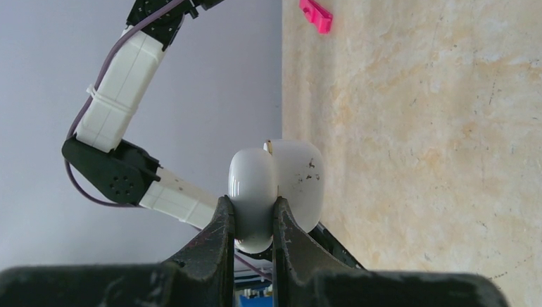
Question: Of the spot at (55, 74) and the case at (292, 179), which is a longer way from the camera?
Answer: My answer is the spot at (55, 74).

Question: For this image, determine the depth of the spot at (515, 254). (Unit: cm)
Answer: The spot at (515, 254) sits about 21.4 centimetres away.

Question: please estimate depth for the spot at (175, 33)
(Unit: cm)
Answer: I'd estimate 40.1 centimetres.

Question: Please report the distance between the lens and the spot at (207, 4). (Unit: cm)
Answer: The depth is 40.9 centimetres.

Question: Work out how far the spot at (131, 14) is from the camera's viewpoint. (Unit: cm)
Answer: Looks like 38.4 centimetres.

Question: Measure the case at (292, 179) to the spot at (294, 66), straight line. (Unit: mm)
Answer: 583 millimetres or so.

